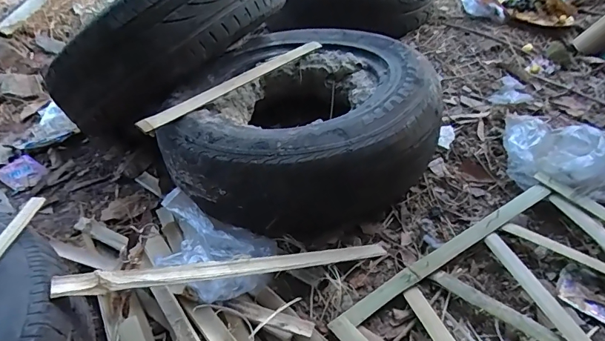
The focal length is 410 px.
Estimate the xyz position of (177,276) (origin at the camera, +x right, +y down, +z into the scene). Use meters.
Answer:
(-0.176, 0.149, 0.584)

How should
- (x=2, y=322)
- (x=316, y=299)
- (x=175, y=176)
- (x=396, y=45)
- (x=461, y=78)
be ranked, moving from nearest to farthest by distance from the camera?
(x=2, y=322), (x=316, y=299), (x=175, y=176), (x=396, y=45), (x=461, y=78)

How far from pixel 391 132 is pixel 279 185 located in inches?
8.06

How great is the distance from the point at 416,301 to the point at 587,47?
108.1 cm

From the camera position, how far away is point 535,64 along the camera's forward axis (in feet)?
3.987

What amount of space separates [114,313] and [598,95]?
123.5 cm

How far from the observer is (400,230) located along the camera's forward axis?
761 mm

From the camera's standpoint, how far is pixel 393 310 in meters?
0.645

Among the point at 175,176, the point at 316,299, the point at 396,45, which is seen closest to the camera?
the point at 316,299

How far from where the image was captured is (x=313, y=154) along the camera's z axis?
0.649 meters

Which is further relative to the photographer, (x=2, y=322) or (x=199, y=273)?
(x=199, y=273)

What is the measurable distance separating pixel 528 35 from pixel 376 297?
1108mm

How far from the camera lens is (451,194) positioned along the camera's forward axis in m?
0.827

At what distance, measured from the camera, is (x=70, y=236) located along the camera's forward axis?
81.7cm

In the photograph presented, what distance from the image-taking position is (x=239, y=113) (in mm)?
871

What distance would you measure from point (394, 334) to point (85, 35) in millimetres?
743

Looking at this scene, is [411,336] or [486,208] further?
[486,208]

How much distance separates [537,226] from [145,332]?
2.315 feet

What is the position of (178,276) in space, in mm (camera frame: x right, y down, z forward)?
(-175, 150, 584)

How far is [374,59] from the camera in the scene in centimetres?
94.0

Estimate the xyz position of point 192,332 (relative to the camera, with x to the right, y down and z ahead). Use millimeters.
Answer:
(-159, 234, 599)

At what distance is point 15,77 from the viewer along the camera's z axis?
132.6cm
